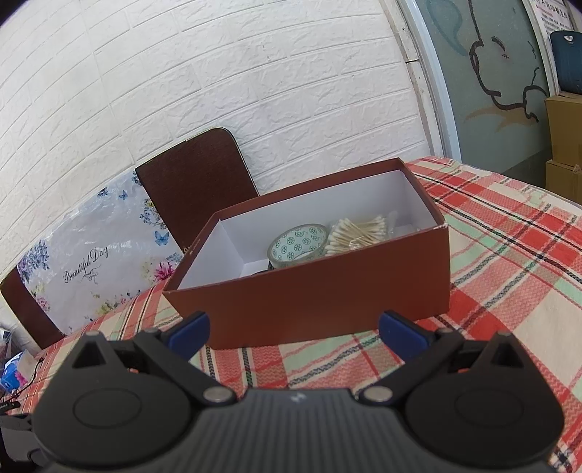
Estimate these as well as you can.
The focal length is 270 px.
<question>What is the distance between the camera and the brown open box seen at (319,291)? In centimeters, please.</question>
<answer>22.1cm</answer>
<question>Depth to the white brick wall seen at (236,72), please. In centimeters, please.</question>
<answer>44.8cm</answer>
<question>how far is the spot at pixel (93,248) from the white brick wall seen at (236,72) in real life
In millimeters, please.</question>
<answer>480mm</answer>
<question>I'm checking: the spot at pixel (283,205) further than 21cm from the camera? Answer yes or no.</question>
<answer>Yes</answer>
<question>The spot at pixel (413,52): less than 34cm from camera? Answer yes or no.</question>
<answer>No</answer>
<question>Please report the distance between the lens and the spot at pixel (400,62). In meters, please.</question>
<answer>0.515m</answer>
